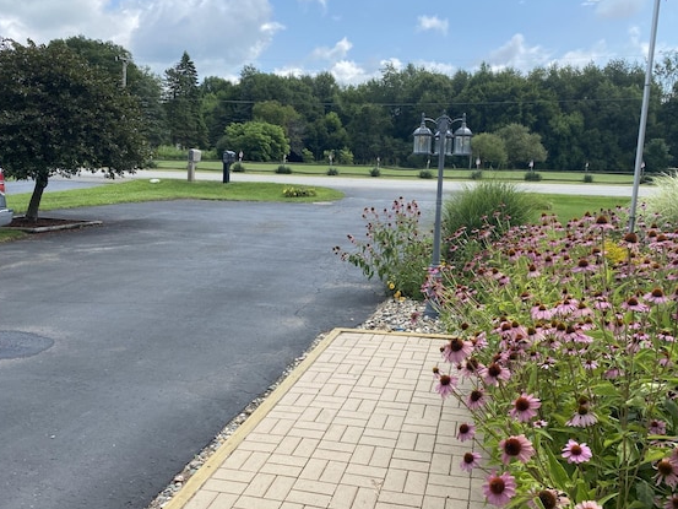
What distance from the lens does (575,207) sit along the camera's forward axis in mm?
19030

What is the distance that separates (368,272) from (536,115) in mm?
74291

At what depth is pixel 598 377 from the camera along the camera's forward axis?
8.35 feet

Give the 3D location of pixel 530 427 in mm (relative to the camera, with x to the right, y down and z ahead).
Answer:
(690, 624, 2178)

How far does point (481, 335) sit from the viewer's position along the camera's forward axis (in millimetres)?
2672

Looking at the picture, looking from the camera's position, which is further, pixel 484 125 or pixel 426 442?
pixel 484 125

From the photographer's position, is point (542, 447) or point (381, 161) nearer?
point (542, 447)

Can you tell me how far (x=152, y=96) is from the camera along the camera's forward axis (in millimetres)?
62170

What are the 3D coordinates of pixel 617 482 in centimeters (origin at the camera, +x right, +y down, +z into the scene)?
(96, 79, 208)

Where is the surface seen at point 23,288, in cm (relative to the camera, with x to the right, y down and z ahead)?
(-393, 43, 769)

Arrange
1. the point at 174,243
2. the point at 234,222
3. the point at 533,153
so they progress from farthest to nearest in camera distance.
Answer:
1. the point at 533,153
2. the point at 234,222
3. the point at 174,243

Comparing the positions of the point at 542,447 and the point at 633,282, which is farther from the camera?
the point at 633,282

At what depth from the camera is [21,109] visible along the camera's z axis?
12.3m

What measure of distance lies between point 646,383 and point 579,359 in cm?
35

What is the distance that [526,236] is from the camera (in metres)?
5.54

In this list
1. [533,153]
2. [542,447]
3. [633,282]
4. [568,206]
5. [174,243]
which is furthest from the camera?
[533,153]

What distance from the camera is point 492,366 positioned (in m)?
2.23

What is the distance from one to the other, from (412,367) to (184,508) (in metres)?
2.35

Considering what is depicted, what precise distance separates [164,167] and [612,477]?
4556cm

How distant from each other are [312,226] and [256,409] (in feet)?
34.7

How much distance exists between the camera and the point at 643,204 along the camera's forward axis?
10028 mm

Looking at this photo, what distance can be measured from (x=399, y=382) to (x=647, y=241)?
2.09m

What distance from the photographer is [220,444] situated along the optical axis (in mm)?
3718
